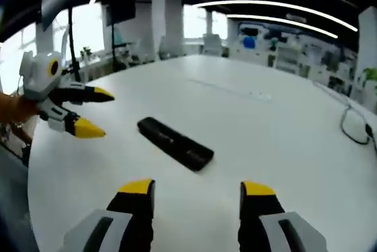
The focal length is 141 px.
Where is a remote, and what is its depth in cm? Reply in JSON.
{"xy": [174, 142], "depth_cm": 21.0}
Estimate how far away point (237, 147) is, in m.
0.22
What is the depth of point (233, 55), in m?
2.58
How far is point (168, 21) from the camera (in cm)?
319.1
